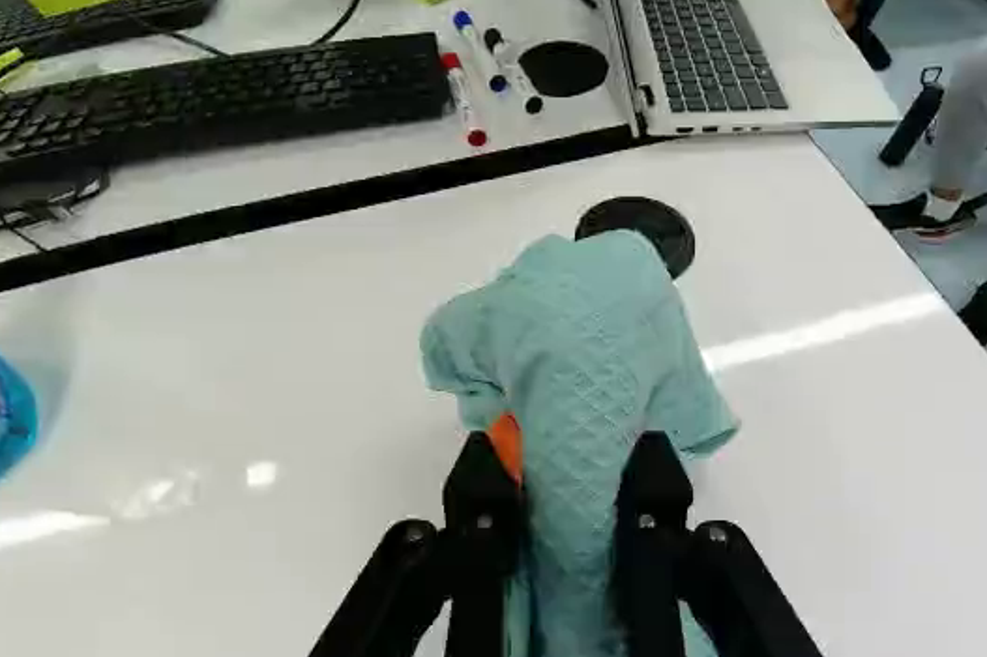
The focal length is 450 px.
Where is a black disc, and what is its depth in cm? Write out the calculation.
Pixel: (650, 218)
Endpoints: (591, 208), (693, 251)
Size in pixels = √((693 - 591)² + (251 - 208)²) = 111 px
Physical size ≈ 8.5 cm
Distance from the camera = focal length × physical size / size in pixels = 450 × 8.5 / 111 = 34.5 cm
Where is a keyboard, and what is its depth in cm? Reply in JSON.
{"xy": [714, 62], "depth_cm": 41.3}
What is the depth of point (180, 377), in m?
0.290
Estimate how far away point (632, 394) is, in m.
0.126
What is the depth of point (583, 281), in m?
0.132
